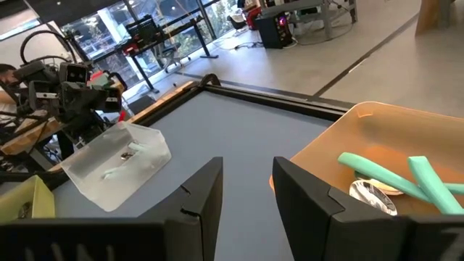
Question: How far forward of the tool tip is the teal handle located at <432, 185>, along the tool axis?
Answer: 4 inches

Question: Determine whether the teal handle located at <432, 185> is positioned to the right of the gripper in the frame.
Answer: Yes

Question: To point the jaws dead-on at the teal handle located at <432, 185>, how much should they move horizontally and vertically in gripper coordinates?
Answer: Right 7 inches / down 3 inches

